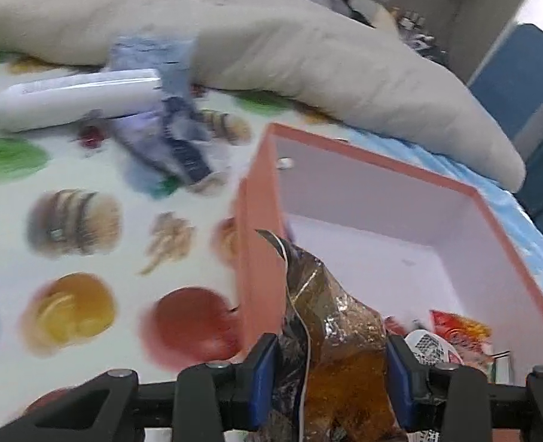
Which object has the greater depth, pixel [512, 3] or pixel [129, 403]?
(A) pixel [129, 403] (B) pixel [512, 3]
=> (B) pixel [512, 3]
From the camera, how far is pixel [364, 398]?
(A) 13.6 cm (B) 7.1 cm
=> (A) 13.6 cm
Tell me if pixel [294, 133] is beyond 40 cm from the camera.
(A) No (B) Yes
=> (B) Yes
Looking at this photo, what's the depth of pixel [525, 25]?
(A) 242.3 cm (B) 155.3 cm
=> (B) 155.3 cm
which one closer to camera, pixel [14, 148] or pixel [530, 58]?
(A) pixel [530, 58] (B) pixel [14, 148]
=> (B) pixel [14, 148]
how far away is pixel [364, 398] from pixel [525, 25]
(A) 196.9 cm (B) 310.1 cm
=> (A) 196.9 cm
